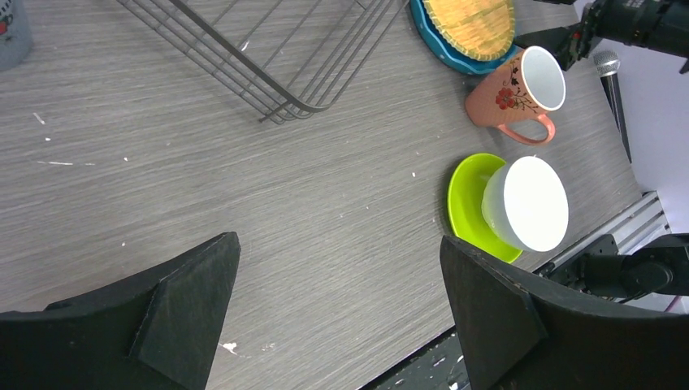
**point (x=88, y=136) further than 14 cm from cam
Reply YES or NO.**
YES

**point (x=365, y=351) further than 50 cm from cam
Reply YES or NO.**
NO

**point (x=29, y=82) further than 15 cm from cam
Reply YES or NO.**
YES

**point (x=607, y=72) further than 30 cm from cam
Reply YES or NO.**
YES

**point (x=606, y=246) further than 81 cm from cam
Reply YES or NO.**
NO

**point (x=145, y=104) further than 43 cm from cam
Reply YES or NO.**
NO

